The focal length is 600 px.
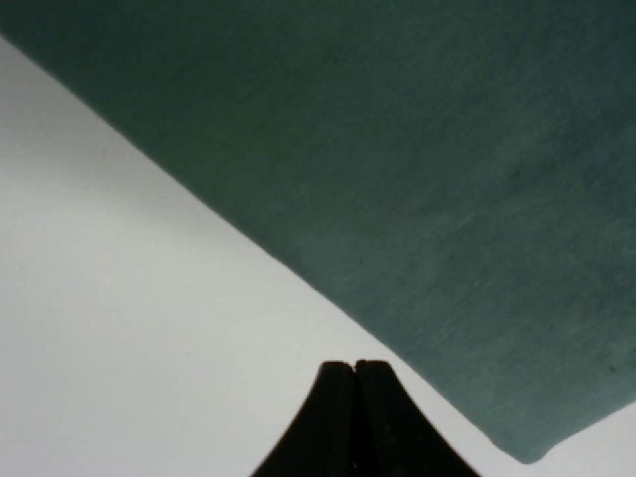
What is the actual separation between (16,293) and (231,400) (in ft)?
0.243

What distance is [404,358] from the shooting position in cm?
16.8

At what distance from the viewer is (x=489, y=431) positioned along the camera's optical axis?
0.556 ft

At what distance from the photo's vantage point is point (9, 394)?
0.203 metres

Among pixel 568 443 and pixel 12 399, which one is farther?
pixel 12 399

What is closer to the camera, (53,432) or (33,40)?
(33,40)

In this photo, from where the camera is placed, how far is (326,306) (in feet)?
0.542

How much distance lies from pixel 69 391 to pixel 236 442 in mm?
57

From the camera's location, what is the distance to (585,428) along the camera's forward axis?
0.162m

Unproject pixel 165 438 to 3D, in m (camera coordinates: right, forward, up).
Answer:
(-0.049, 0.194, -0.064)

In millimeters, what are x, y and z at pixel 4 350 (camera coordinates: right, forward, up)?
(-101, 197, -36)

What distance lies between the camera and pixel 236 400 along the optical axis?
183mm

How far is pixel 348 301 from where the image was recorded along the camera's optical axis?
0.167 m

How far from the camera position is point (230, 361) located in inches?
7.02

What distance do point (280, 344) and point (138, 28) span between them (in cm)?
9.1

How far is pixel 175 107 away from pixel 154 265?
0.152 feet

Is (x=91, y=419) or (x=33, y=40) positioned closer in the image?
(x=33, y=40)

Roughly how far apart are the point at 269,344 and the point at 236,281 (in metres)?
0.021

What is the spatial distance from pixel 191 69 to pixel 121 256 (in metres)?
0.059

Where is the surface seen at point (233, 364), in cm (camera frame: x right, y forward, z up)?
(-2.5, 17.8, -3.7)

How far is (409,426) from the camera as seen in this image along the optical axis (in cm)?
8.8
